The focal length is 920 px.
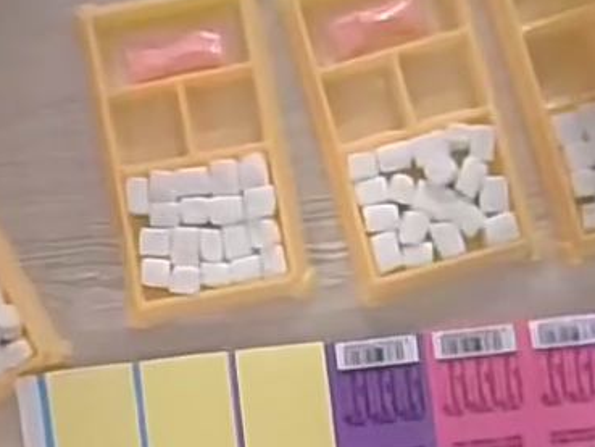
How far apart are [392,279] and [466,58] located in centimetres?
9.7

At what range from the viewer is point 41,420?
379 millimetres

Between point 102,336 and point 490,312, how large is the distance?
0.535 ft

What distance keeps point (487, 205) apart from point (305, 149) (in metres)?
0.079

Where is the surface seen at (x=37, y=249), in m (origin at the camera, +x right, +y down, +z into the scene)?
(-0.112, 0.011, 0.389)

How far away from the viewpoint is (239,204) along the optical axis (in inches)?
14.94

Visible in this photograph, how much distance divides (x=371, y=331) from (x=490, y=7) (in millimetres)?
144

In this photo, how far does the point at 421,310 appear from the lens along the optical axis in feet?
1.257

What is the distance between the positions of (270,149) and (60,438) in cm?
15.0

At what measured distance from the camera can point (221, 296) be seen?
37.9cm

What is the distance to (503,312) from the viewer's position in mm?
386

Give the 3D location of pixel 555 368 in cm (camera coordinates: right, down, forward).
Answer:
(10.5, 5.9, 37.8)

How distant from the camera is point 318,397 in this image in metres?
0.377

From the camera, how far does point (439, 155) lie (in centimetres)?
38.1

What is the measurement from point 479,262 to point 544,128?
6.1cm

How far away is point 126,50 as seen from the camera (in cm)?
38.8

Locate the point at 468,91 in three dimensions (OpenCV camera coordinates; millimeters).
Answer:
(71, -55, 389)

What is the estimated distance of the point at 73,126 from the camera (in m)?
0.396
